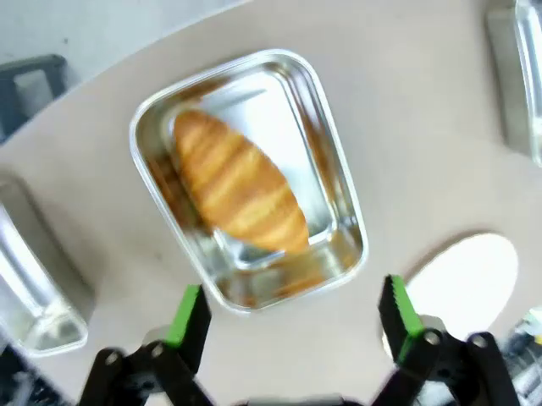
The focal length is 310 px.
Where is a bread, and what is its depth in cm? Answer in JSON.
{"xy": [238, 181], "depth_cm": 21.3}
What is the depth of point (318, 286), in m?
0.247
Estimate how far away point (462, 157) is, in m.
0.275
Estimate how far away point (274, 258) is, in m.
0.284
